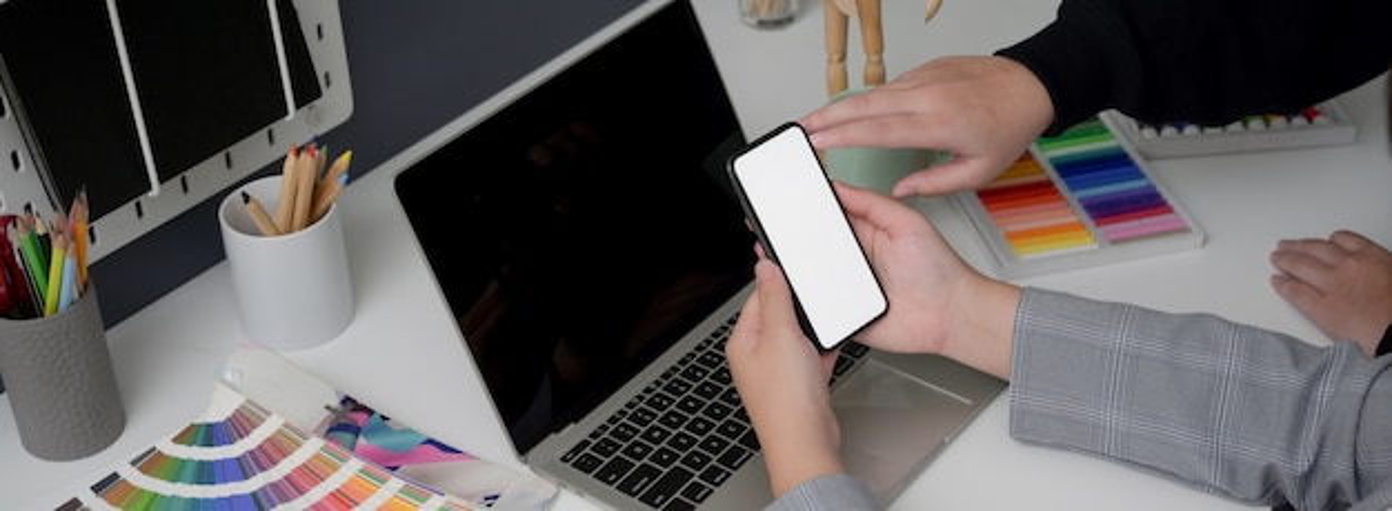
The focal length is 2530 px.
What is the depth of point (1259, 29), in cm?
179.0
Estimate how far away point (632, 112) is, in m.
1.633
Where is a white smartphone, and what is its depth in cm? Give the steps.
Pixel: (808, 234)
Edge pixels: (761, 138), (854, 334)
Size in the image = sqrt((854 - 761)^2 + (334 - 138)^2) = 217 px
Physical size: about 13.3 cm
Distance = focal length * physical size / size in the image = 2530 * 13.3 / 217 = 155.1 cm
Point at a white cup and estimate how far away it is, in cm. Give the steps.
Pixel: (287, 274)
Edge pixels: (241, 187), (323, 341)
Size in the image = sqrt((323 - 241)^2 + (341 - 187)^2) = 174 px
Physical size: about 11.2 cm
Distance = focal length * physical size / size in the image = 2530 * 11.2 / 174 = 162.9 cm
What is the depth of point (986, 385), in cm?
163.1
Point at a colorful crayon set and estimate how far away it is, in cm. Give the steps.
Pixel: (1077, 207)
Edge pixels: (963, 209), (1177, 203)
Size in the image = sqrt((1177 - 963)^2 + (209 - 203)^2) = 214 px
Physical size: about 14.9 cm
Distance = focal length * physical size / size in the image = 2530 * 14.9 / 214 = 176.2 cm
